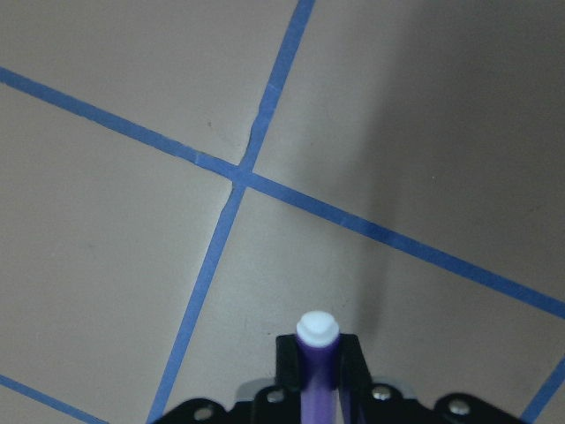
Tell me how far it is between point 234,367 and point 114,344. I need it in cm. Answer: 9.2 cm
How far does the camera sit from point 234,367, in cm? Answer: 29.8 cm
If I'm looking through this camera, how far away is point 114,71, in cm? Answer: 25.5 cm
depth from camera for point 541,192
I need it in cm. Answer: 24.0 cm
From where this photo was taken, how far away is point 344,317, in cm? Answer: 27.7 cm
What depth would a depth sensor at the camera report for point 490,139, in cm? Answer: 23.7 cm
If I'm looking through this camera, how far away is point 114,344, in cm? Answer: 30.6 cm
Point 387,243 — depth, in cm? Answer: 26.0 cm
